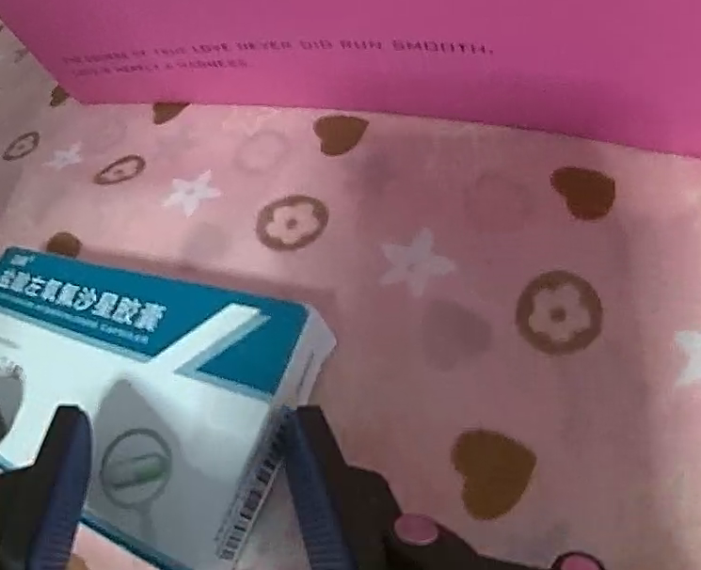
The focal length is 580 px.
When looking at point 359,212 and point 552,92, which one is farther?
point 359,212

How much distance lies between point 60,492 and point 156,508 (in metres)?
0.03

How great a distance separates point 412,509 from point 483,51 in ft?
0.33

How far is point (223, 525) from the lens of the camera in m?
0.10

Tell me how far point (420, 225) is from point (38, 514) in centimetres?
11.6

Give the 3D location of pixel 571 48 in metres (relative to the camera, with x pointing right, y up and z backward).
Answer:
(0.050, 0.048, -0.111)

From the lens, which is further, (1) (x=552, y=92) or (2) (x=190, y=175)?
(2) (x=190, y=175)

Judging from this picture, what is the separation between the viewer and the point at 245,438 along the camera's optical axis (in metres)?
0.11

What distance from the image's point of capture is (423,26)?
0.12 metres

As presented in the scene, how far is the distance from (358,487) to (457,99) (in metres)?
0.10

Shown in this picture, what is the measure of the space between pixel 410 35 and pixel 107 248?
4.72 inches

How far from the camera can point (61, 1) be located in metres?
0.15

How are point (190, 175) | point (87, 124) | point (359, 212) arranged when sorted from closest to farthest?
point (359, 212) → point (190, 175) → point (87, 124)

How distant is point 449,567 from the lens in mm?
73

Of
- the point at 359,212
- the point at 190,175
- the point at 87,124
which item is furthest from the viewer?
the point at 87,124

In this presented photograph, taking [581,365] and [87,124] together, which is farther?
[87,124]

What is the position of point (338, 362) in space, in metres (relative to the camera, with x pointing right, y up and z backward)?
(-0.003, -0.018, -0.139)

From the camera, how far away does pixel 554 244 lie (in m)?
0.14

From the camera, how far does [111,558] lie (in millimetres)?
122

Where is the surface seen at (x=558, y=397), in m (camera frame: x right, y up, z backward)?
(0.047, -0.024, -0.120)

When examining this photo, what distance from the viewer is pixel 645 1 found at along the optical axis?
9.2 cm

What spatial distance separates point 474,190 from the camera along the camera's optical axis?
156mm

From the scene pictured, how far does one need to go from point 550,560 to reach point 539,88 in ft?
0.33
